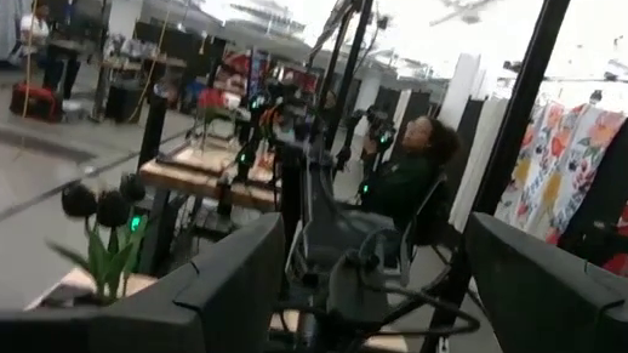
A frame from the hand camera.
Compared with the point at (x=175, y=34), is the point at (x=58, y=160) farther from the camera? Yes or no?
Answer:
no
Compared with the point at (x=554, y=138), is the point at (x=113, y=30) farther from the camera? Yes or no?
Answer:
yes
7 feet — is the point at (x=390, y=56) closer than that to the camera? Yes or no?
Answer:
no
